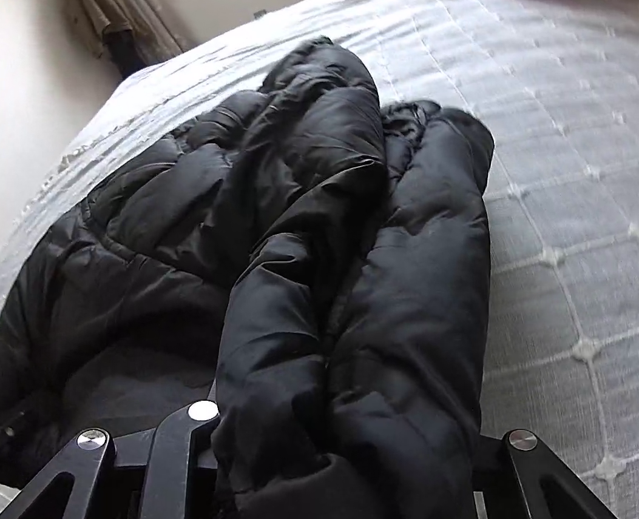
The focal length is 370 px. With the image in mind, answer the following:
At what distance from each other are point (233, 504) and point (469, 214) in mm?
98

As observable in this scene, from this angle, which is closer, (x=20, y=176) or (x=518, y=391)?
(x=518, y=391)

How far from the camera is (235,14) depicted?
6.321 ft

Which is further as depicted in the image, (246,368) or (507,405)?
(507,405)

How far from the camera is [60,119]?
156.3cm

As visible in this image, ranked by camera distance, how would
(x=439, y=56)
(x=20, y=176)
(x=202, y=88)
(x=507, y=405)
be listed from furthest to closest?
(x=20, y=176) → (x=202, y=88) → (x=439, y=56) → (x=507, y=405)

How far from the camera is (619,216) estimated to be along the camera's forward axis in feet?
0.603

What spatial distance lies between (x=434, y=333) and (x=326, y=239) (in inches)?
1.62

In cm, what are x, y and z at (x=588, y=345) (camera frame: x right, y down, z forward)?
(13.9, 4.6, 15.2)

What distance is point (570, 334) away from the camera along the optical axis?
160mm

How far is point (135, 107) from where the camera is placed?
73.1 cm

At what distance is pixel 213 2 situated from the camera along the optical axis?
6.097 ft

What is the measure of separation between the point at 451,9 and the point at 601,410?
0.636m

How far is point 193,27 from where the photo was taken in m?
1.971

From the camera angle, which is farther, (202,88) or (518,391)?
(202,88)

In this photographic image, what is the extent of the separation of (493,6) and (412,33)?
0.559 ft

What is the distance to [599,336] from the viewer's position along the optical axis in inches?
5.96

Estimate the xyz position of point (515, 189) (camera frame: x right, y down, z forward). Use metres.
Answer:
(0.140, -0.048, 0.235)

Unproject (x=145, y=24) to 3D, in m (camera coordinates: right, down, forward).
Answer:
(-1.069, -1.439, 1.777)

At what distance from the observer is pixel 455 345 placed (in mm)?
79

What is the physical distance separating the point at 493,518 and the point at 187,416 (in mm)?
67

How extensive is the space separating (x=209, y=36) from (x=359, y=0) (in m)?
1.770

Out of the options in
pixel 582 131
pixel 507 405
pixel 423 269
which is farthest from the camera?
pixel 582 131
